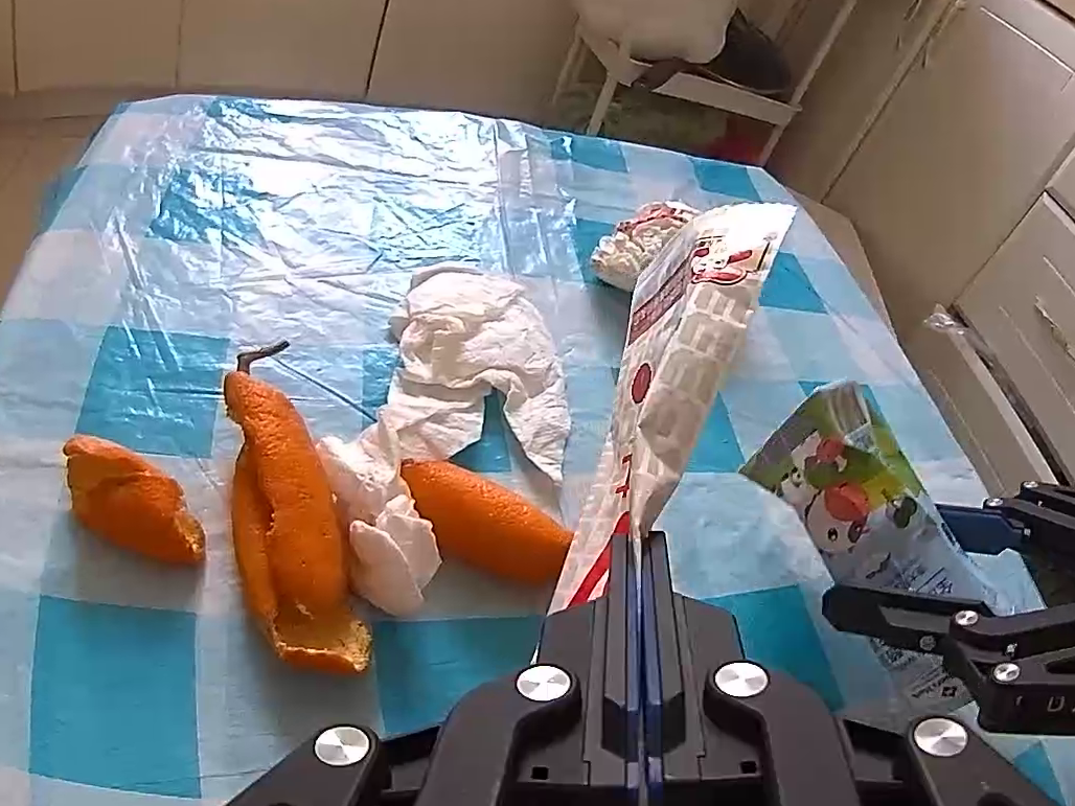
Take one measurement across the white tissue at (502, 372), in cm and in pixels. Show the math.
Real size ≈ 6.8 cm
Endpoints: (401, 355), (563, 383)
Apparent size = √((563 − 401)² + (383 − 355)²) = 164 px
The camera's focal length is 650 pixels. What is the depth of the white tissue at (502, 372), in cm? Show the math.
Distance = focal length × real size / apparent size = 650 × 6.8 / 164 = 27.0 cm
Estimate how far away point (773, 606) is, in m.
0.239
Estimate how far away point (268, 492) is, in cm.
16.0
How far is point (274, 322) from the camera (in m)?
0.233
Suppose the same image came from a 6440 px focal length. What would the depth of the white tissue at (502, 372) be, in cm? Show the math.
Distance = focal length × real size / apparent size = 6440 × 6.8 / 164 = 267.0 cm
